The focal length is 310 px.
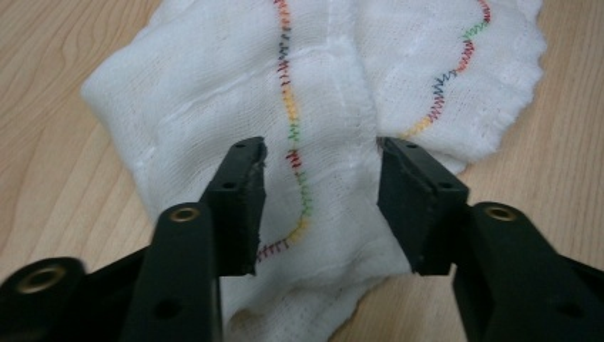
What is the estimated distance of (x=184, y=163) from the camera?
99 mm

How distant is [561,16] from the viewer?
154mm

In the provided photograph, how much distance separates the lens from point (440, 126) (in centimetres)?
11.1

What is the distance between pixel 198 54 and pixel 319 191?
63 mm

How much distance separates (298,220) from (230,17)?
7.7 centimetres

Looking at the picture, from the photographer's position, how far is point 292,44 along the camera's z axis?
11.2cm

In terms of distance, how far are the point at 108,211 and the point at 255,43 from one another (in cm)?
8.9

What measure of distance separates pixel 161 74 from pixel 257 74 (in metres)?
0.032

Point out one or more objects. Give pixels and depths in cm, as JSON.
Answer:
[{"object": "cloth", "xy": [314, 107], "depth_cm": 10.8}]

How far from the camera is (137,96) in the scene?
0.102 m

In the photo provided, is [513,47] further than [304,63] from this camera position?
Yes

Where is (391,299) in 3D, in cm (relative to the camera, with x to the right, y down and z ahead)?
(3.2, 4.6, 11.0)

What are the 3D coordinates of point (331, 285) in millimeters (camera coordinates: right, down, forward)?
(10, 40, 107)

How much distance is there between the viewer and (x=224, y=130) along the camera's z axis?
10.0 centimetres

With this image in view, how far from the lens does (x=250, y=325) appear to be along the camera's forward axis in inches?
3.94

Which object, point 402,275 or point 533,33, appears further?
point 533,33

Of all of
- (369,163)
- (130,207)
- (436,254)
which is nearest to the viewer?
(436,254)

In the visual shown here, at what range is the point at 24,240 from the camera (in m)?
0.121
